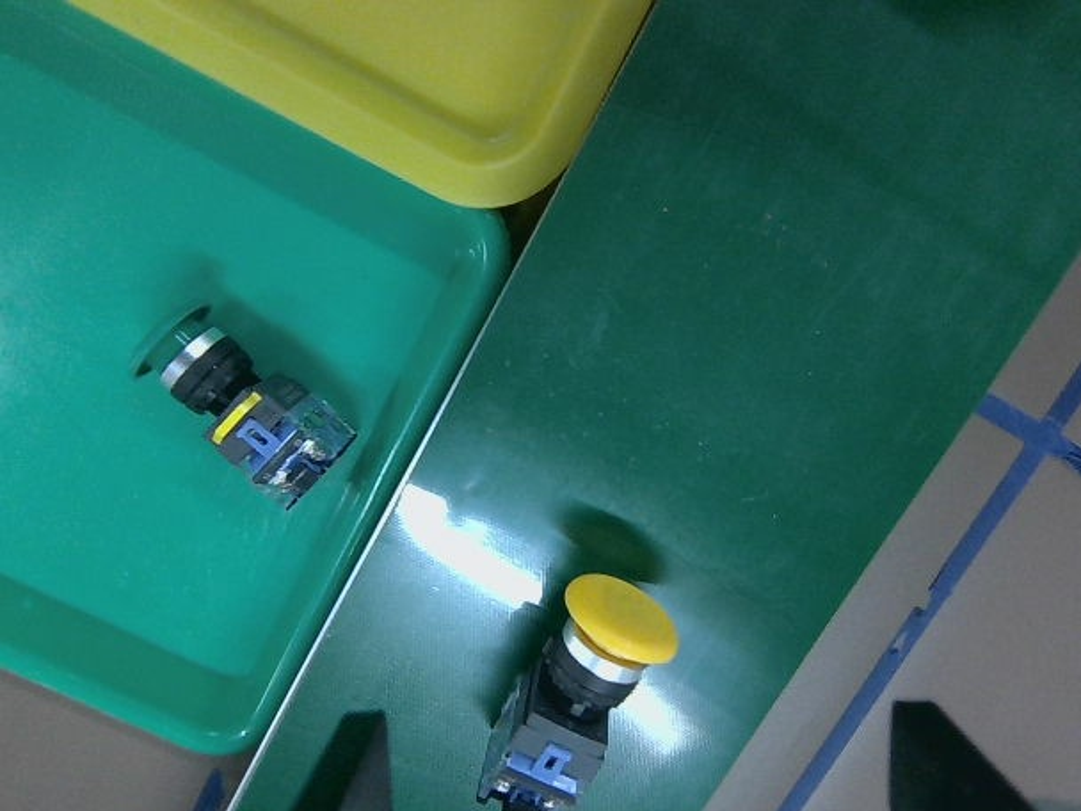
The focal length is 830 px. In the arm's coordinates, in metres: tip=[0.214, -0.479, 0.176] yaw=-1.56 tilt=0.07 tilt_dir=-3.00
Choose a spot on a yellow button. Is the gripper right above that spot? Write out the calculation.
Yellow button: at (617, 614)
Going straight down, the gripper lands at: (605, 539)
Gap right in the picture ~ 0.002 m
Gap up in the picture ~ -0.017 m
Picture right, in the arm's axes = (cos(yaw), sin(yaw)) = (cos(-1.56), sin(-1.56)) = (0.011, -1.000)
Picture up, in the arm's axes = (-sin(yaw), cos(yaw)) = (1.000, 0.011)
Move = gap right * picture right + gap up * picture up = 0.002 * (0.011, -1.000) + (-0.017) * (1.000, 0.011) = (-0.017, -0.002) m
New position = tip + move = (0.214, -0.479) + (-0.017, -0.002) = (0.197, -0.481) m
Length of the move = sqrt((-0.017)**2 + (-0.002)**2) = 0.017 m
Lined up (within 0.02 m)? 0.017 < 0.02, so yes
